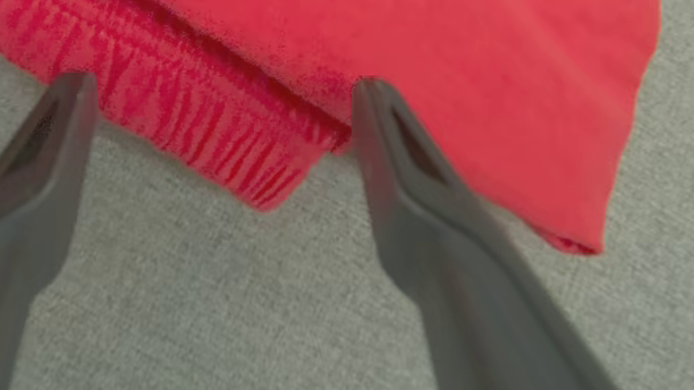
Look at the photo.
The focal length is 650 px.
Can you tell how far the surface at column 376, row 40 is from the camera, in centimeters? The surface at column 376, row 40 is at a depth of 11.9 centimeters.
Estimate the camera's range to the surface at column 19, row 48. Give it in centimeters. The surface at column 19, row 48 is at a depth of 10.0 centimeters.
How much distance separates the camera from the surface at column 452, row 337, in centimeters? In this image, the depth of the surface at column 452, row 337 is roughly 8.1 centimeters.
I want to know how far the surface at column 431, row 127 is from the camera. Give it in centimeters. The camera is separated from the surface at column 431, row 127 by 12.9 centimeters.
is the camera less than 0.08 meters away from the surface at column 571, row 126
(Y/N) N
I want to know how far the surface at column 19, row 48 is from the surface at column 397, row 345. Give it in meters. The distance of the surface at column 19, row 48 from the surface at column 397, row 345 is about 0.116 meters.
